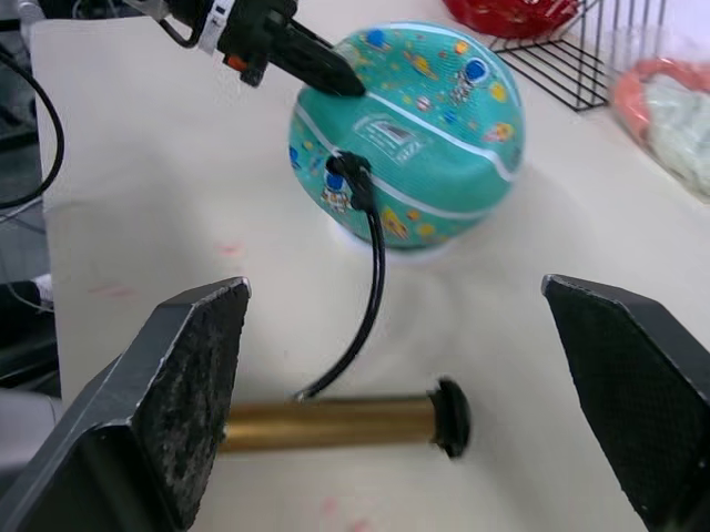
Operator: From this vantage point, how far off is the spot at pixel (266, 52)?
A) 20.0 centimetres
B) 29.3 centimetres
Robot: B) 29.3 centimetres
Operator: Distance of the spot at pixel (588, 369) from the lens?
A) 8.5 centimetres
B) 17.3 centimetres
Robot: A) 8.5 centimetres
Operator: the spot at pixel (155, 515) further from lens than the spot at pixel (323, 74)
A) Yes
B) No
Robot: B) No
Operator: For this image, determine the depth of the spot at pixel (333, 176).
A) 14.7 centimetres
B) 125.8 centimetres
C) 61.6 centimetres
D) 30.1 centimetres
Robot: D) 30.1 centimetres
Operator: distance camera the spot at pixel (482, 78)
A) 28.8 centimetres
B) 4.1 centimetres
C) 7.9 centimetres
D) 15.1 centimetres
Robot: A) 28.8 centimetres
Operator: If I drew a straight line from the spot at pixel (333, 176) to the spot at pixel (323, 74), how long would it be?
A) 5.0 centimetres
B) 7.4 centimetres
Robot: B) 7.4 centimetres
